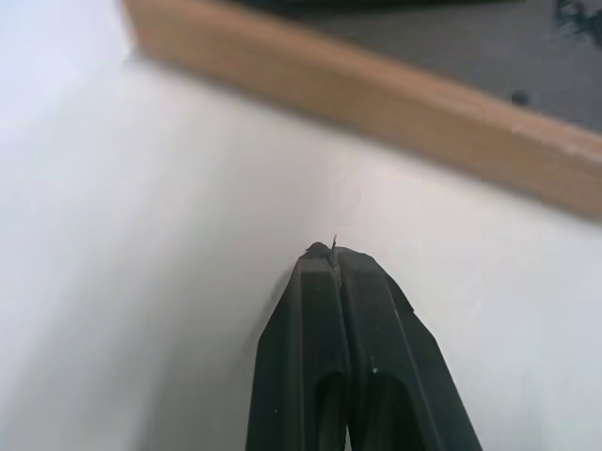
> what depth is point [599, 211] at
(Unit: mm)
Approximately 118 mm
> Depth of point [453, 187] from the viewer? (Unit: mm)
Approximately 115 mm
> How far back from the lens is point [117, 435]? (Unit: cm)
Approximately 7.9 cm
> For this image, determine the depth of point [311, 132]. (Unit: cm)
Approximately 11.4 cm
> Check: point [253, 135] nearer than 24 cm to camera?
Yes
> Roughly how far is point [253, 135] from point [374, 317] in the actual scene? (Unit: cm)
Approximately 6.9 cm
